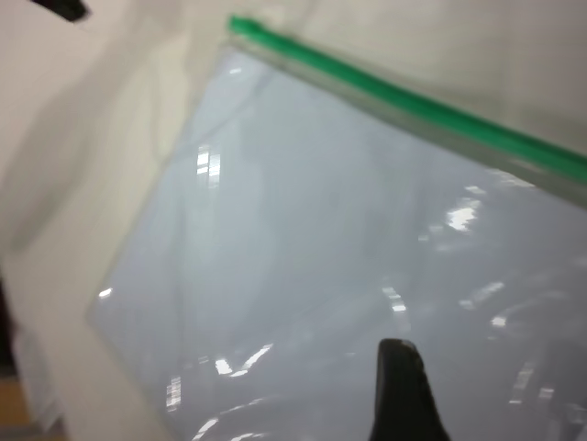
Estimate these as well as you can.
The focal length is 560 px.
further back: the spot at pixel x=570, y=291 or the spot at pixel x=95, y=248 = the spot at pixel x=95, y=248
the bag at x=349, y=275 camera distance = 27.7 centimetres
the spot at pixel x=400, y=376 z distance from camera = 10.4 centimetres
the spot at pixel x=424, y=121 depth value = 26.5 centimetres
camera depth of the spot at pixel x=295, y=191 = 30.8 centimetres
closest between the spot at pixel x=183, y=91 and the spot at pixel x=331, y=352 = the spot at pixel x=331, y=352
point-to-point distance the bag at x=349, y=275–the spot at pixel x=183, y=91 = 18.7 centimetres
